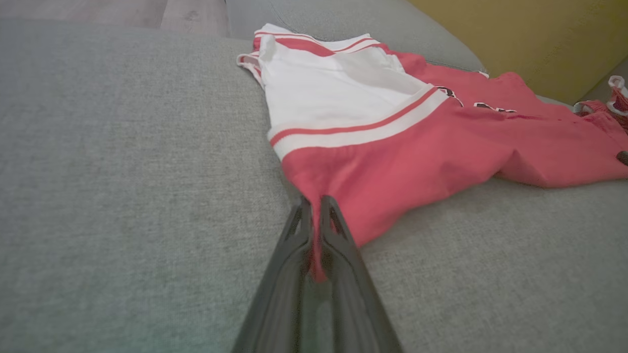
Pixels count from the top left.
Camera distance of pixel column 578, row 91? I need it in inches. A rough figure will do.
24 inches

Checking: how far is the garment at column 396, row 150 from my camera right now? I need it in inches. A rough figure will do.
5 inches

What's the 3D distance pixel column 214, row 230 to the garment at column 396, row 150? I need it in inches. A rough figure will do.
4 inches

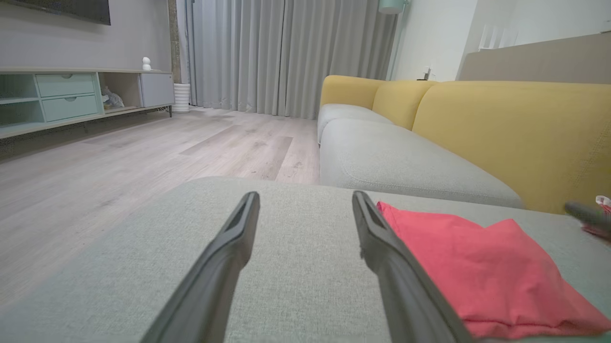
Camera distance of the garment at column 482, row 267? I need it in inches. A rough figure will do.
9 inches

Checking: how far is pixel column 325, row 303 from my camera right now? I need it in inches. A rough figure will do.
9 inches

What's the 3D distance pixel column 352, row 48 to the TV cabinet at column 72, row 95? I need it in inches. A rough figure will do.
125 inches

